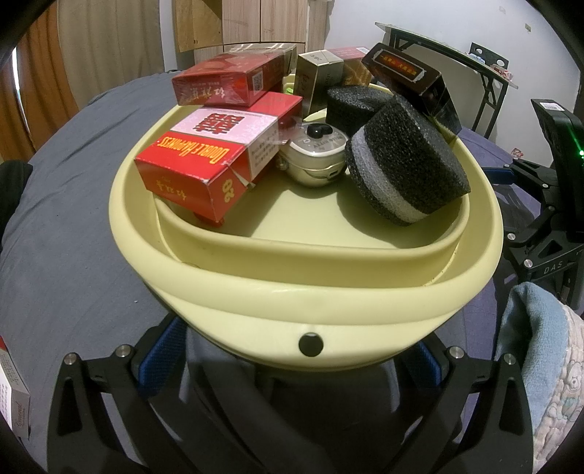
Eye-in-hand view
depth check: the point at (268, 98) beyond the point at (180, 143)? Answer: yes
Tell me the distance from the camera to the point at (362, 258). (Unit: inches) Round it. Spell it out. Answer: three inches
Need depth of the point at (314, 399) from the camera. (Unit: inches) Round it. Spell it out. Answer: three inches
Work out how far the point at (204, 301) is from the point at (362, 258). (Unit: inches) Round it. Spell it out. Answer: two inches
The point at (180, 143) from the point at (314, 399), distance? (Unit: inches) Round it. Spell it out. Answer: five inches
